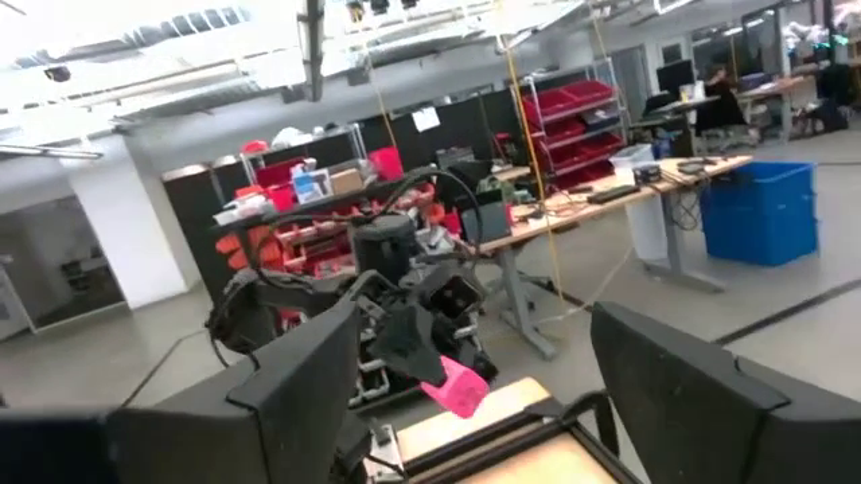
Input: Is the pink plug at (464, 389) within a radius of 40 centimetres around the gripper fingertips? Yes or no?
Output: yes
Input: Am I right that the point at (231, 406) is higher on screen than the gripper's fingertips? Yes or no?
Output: no
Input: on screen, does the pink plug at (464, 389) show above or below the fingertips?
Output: below
